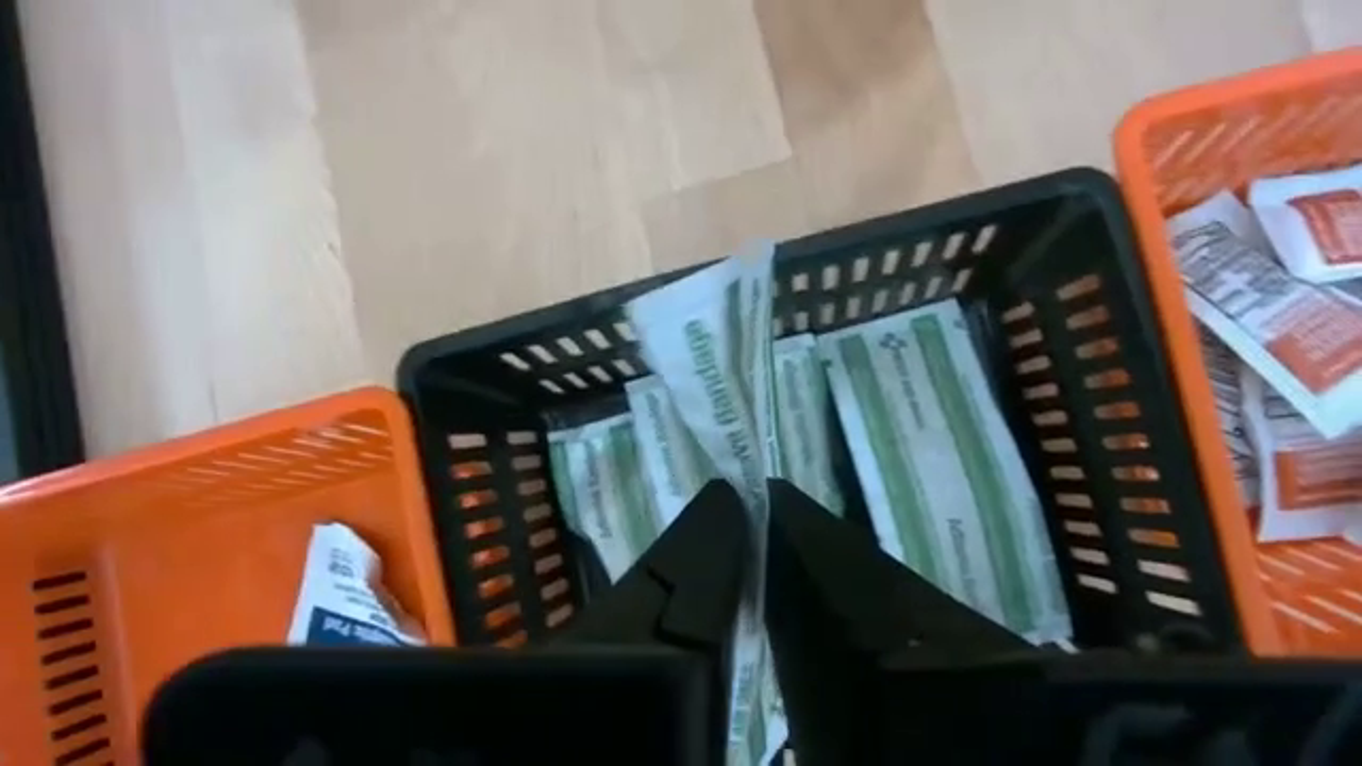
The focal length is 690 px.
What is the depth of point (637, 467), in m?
0.185
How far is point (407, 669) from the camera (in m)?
0.034
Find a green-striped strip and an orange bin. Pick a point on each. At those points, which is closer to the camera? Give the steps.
Green-striped strip: pixel (958, 403), depth: about 17.2 cm
Orange bin: pixel (154, 539), depth: about 20.5 cm
Comparison: 17.2 < 20.5
Closer to the camera: green-striped strip
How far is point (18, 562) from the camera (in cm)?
18.8
